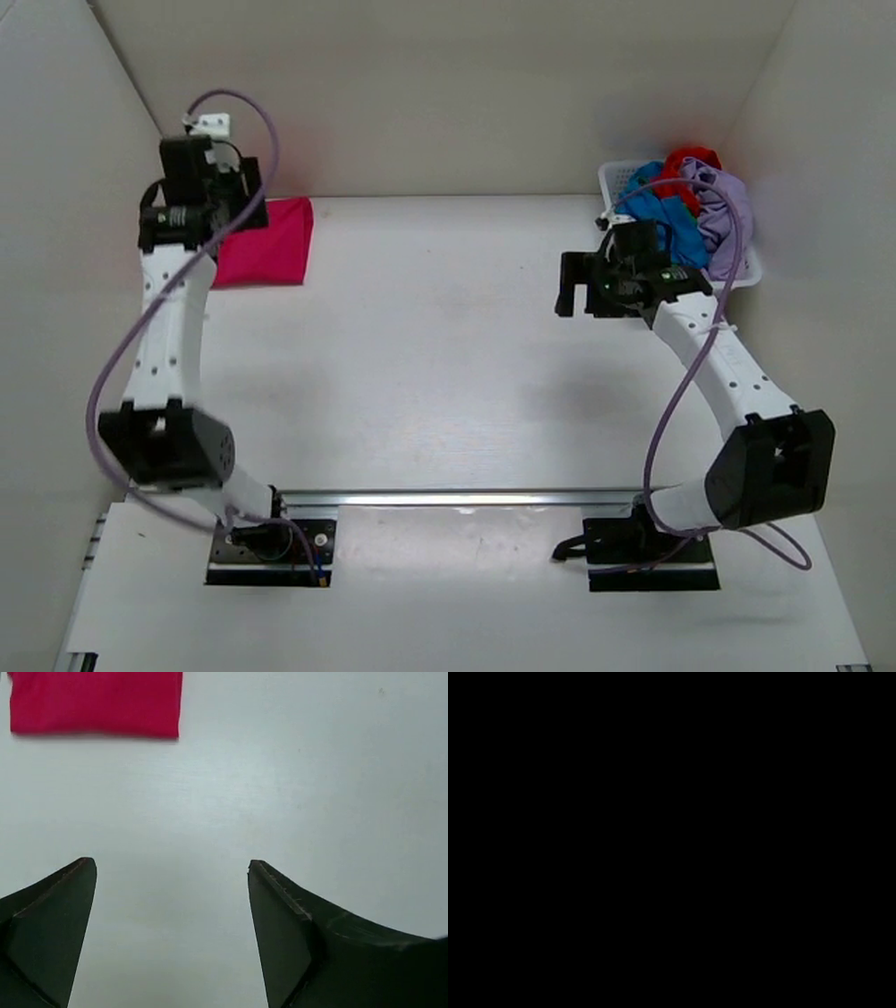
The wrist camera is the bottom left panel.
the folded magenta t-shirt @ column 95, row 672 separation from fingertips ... 382 mm
